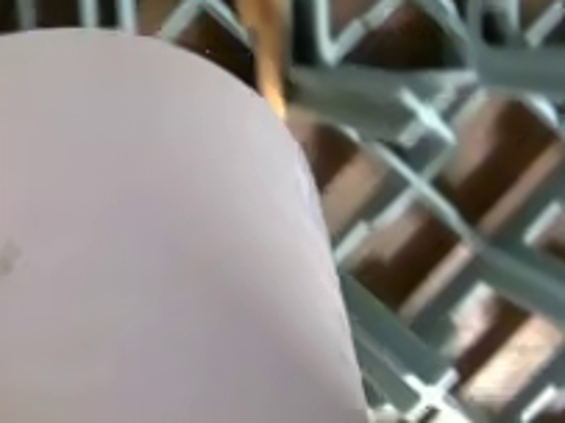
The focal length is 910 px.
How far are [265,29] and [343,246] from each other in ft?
0.211

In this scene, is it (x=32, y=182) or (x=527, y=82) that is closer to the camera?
(x=32, y=182)

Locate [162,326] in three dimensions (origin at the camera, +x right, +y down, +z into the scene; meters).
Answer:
(-0.010, 0.010, 0.075)

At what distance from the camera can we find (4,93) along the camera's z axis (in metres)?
0.091

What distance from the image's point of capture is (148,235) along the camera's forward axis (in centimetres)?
8.1

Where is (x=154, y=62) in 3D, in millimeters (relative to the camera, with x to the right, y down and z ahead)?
(-14, -17, 100)

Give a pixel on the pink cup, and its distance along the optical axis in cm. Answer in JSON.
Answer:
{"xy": [59, 396], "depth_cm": 6.8}

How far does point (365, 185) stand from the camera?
0.833ft

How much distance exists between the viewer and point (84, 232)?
79mm

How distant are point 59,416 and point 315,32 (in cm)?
18.4

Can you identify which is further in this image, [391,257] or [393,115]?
[391,257]

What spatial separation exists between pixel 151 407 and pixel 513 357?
23.0cm

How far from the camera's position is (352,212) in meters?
0.257

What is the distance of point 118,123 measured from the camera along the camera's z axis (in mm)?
90

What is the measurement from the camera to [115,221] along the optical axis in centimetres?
8.1

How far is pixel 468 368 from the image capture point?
0.285 m

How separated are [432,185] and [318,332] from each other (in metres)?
0.190

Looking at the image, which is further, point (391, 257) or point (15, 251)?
point (391, 257)
